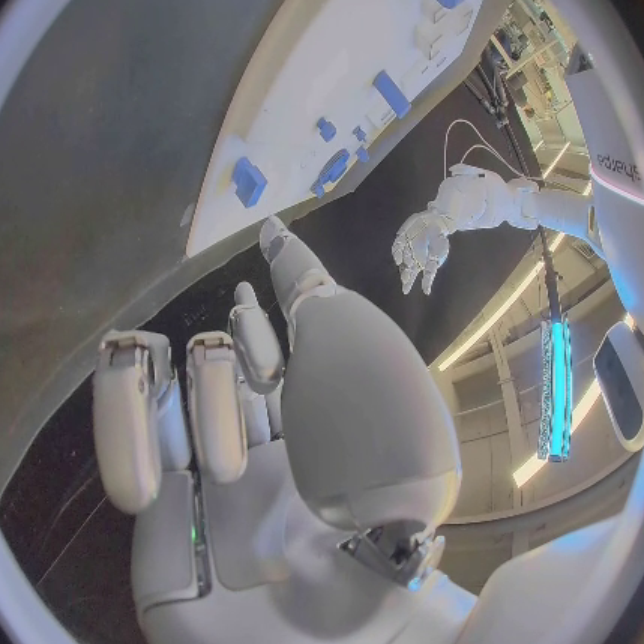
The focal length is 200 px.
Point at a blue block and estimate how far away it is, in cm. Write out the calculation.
Location: (248, 179)
Edge pixels: (236, 193), (259, 169)
Size in the image = √((259 − 236)² + (193 − 169)²) = 33 px
True size ≈ 2.2 cm
Distance = focal length × true size ÷ size in the image = 200 × 2.2 ÷ 33 = 13.3 cm
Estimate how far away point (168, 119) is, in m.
0.065
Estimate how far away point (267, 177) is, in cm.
18.5
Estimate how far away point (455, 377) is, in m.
2.454
